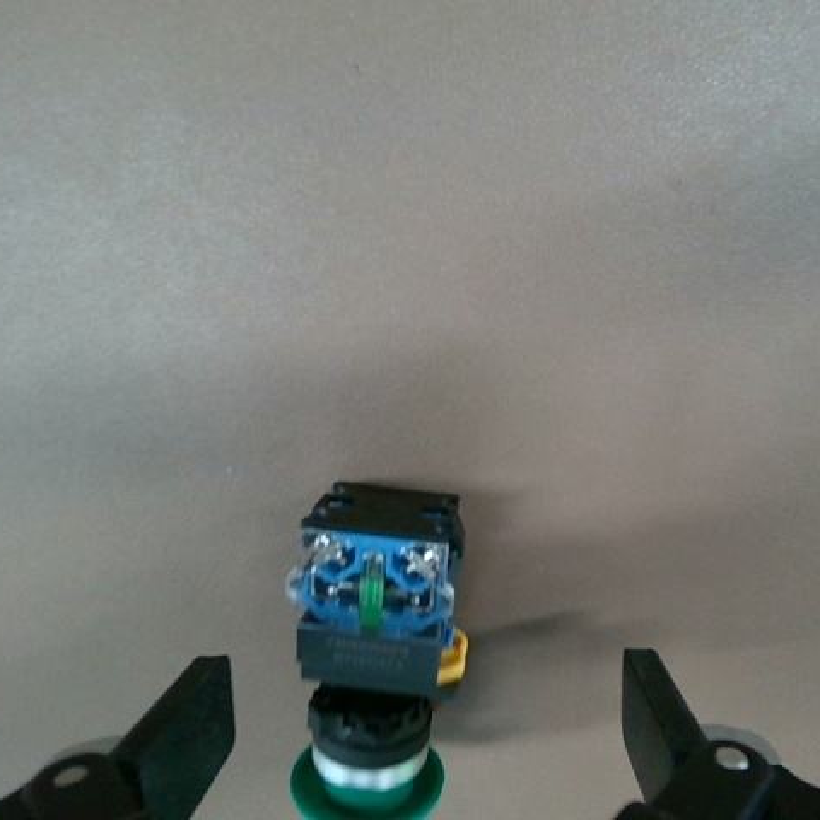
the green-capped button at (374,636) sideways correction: 1.0 cm to the left
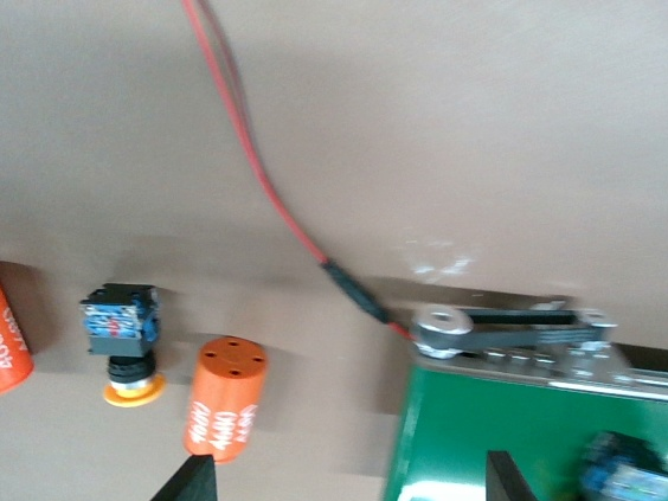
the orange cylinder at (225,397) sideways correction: 9.1 cm to the left
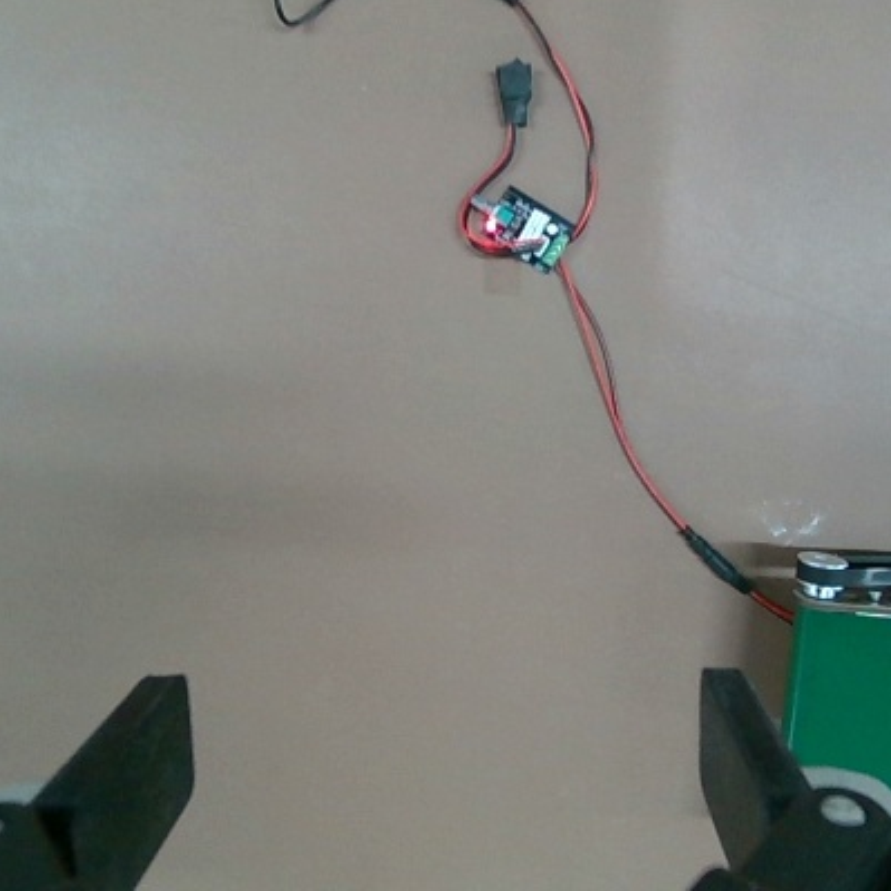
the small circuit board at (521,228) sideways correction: 2.0 cm to the right
